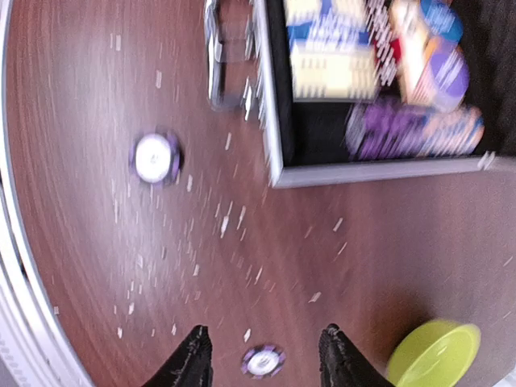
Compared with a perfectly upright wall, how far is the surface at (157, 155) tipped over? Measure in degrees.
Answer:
88°
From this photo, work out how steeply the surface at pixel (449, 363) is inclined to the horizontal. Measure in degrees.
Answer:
74°
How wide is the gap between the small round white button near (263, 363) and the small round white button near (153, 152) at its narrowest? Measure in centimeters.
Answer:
17.4 cm
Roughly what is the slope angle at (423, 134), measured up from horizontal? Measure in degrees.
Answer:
2°
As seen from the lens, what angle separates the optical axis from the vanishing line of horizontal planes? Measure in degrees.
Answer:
80°
